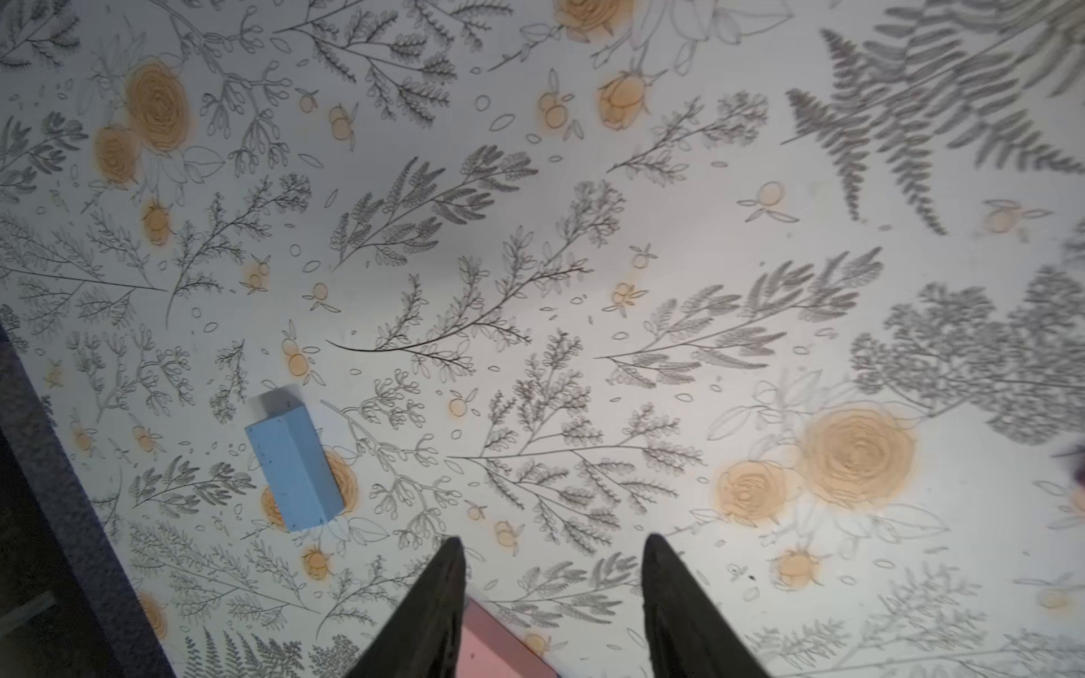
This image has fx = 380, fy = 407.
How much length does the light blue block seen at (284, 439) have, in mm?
60 mm
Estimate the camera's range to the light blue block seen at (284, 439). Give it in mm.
200 mm
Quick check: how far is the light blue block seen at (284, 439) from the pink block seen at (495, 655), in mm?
152 mm
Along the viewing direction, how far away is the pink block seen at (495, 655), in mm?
197 mm
